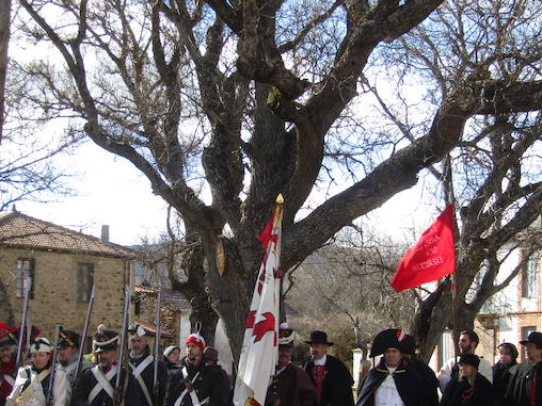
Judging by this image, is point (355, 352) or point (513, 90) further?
point (355, 352)

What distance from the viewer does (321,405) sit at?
11.4 meters

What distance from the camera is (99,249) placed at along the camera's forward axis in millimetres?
43675

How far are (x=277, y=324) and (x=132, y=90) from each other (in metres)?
7.46

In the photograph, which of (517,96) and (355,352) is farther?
(355,352)

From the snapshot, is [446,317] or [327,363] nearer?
[327,363]

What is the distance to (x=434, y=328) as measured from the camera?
17.4m

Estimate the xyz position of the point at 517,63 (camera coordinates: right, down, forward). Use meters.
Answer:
(3.23, -1.83, 12.41)

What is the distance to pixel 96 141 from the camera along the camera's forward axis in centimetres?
1415

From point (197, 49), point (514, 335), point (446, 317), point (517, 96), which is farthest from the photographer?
point (514, 335)

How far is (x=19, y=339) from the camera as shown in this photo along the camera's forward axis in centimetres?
1006

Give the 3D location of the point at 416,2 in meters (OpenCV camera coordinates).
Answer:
(1.72, -2.36, 11.19)

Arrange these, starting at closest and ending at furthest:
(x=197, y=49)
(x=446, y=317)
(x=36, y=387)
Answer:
(x=36, y=387)
(x=197, y=49)
(x=446, y=317)

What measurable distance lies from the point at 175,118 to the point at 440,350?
108 ft

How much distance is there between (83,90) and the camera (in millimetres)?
14535

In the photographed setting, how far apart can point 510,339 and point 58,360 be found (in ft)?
121

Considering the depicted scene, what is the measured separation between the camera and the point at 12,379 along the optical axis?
395 inches

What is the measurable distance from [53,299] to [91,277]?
217cm

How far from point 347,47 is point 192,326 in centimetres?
561

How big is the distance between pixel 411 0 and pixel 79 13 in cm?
659

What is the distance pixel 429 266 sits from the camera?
40.6 feet

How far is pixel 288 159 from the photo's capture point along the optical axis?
45.0ft

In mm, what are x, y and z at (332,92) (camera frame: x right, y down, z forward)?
(749, -1354, 11537)
